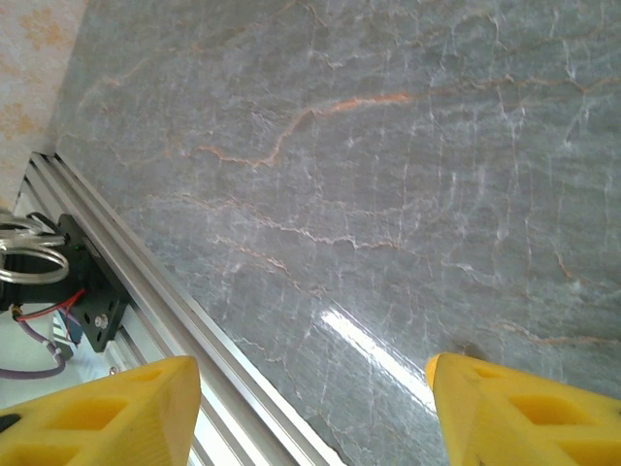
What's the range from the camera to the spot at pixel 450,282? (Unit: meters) 0.182m
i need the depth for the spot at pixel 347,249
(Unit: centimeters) 22.0cm
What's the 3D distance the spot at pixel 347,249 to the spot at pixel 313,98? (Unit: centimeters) 10.5cm
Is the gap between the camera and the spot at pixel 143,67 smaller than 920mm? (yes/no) yes
